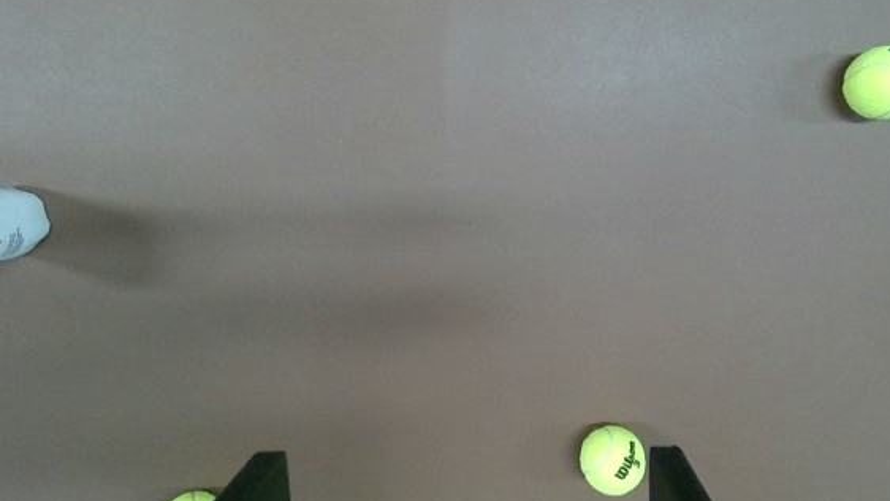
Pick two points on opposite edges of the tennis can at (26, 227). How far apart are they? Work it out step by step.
True span ≈ 6.4 cm
Edge pixels: (26, 191), (26, 254)
Span in the image = 254 - 191 = 63 px
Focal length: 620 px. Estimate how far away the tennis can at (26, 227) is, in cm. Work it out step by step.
Distance = focal length * true span / span in the image = 620 * 6.4 / 63 = 63.0 cm
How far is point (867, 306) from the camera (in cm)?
64.4
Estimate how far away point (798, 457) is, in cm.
67.8
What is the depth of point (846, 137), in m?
0.61
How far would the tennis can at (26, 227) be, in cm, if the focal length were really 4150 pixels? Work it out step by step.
Distance = focal length * true span / span in the image = 4150 * 6.4 / 63 = 421.6 cm
